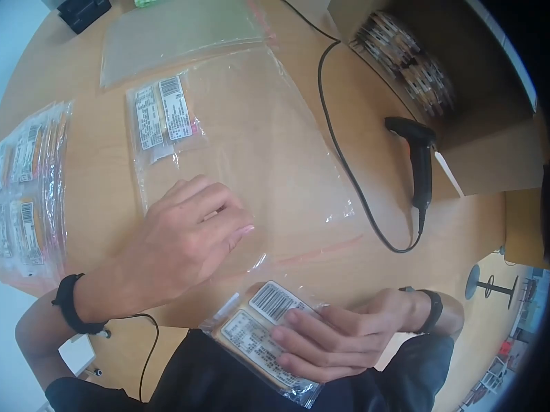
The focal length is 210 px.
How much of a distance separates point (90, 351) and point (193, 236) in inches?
59.17

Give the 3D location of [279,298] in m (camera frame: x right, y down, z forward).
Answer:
(0.007, 0.086, 0.185)

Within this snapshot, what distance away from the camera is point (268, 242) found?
0.28 m

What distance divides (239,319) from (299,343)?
0.06 meters

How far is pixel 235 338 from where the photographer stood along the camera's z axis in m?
0.17

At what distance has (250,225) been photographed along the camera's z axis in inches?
8.14

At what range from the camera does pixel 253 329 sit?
0.17m

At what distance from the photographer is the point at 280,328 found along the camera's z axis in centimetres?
16.2

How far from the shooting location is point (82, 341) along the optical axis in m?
0.68

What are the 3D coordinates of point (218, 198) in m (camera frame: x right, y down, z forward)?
(-0.047, -0.006, 0.174)

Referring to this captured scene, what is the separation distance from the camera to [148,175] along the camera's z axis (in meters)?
0.25

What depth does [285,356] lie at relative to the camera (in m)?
0.15

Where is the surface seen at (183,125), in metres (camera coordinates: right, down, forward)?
(-0.121, -0.113, 0.253)

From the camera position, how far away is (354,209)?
30.6 cm

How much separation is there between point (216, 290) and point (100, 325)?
0.16 meters
